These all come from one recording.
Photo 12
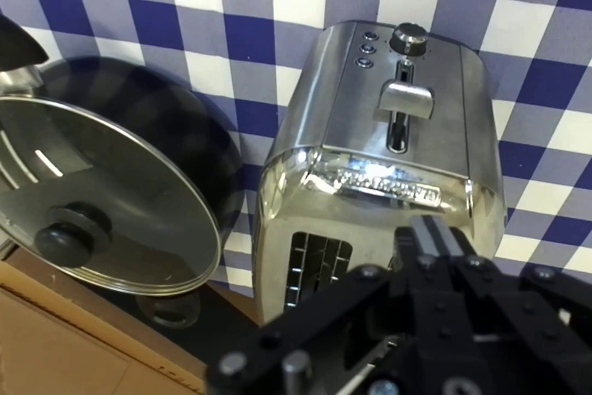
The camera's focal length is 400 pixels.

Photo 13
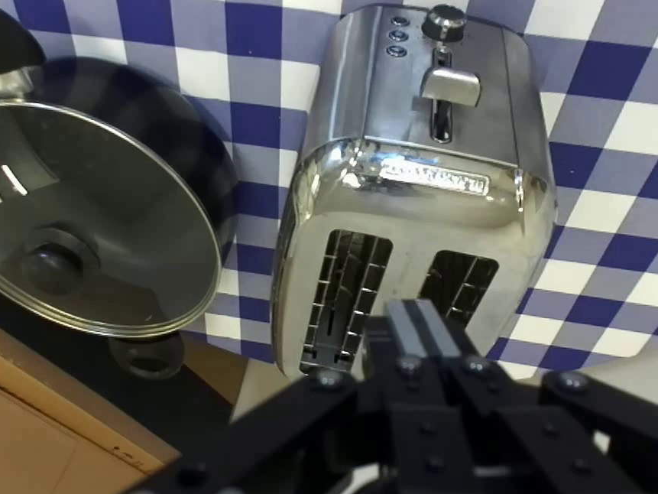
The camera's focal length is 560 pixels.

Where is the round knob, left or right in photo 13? left
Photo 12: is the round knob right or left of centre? right
